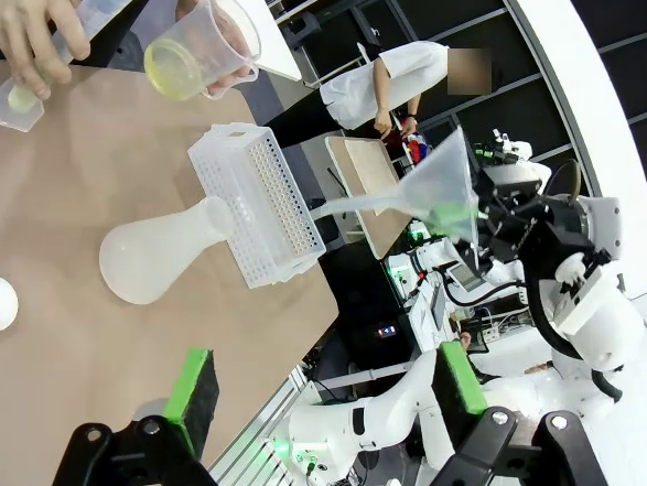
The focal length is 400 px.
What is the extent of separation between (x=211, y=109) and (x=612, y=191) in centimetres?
462.3

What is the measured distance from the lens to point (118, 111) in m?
0.530

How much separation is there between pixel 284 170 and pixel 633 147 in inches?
180.98

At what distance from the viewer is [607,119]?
352.0 centimetres

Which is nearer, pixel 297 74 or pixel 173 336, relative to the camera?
pixel 173 336

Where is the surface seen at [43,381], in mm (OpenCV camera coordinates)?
(-278, 137, 310)

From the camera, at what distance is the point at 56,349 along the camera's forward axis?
1.108ft

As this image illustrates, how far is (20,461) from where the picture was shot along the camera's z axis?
24.9 cm

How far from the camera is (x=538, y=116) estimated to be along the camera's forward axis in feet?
13.329

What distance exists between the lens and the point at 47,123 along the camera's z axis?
404 mm

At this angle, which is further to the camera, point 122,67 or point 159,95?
point 122,67

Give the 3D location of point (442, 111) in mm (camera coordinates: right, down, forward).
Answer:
(1407, -1555, 4408)

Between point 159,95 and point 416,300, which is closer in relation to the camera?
point 159,95

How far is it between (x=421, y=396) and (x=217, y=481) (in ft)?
1.404

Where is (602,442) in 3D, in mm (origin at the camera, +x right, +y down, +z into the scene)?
(2044, 1464, 2143)

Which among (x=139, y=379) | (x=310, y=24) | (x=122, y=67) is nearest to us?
(x=139, y=379)

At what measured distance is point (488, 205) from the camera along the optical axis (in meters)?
0.340

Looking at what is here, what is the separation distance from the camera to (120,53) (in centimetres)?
119.0

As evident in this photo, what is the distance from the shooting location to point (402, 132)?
3756 millimetres

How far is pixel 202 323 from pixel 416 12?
15.700ft

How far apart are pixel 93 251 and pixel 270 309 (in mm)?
355

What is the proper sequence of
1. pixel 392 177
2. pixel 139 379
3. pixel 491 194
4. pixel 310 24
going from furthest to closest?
pixel 310 24
pixel 392 177
pixel 139 379
pixel 491 194

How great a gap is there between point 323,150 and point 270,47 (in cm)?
274.1
